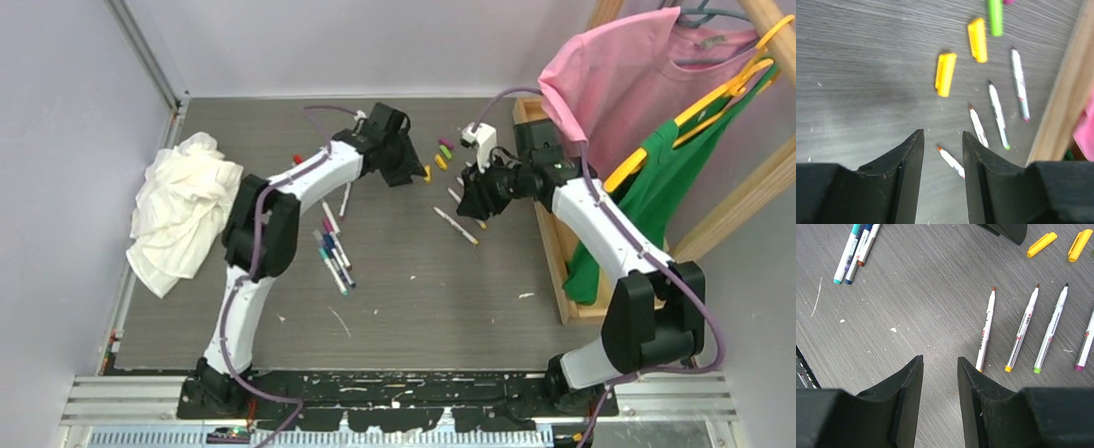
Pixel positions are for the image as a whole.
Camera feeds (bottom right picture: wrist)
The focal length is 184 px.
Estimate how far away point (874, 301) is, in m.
0.325
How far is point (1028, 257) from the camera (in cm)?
26.8
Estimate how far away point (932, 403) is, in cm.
30.4
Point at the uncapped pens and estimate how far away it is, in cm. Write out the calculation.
Pixel: (1022, 331)
Edge pixels: (1007, 372), (1039, 283)
Size in pixels = √((1039 - 1007)² + (372 - 283)²) = 95 px
Real size ≈ 13.6 cm
Distance = focal length × real size / size in pixels = 184 × 13.6 / 95 = 26.3 cm
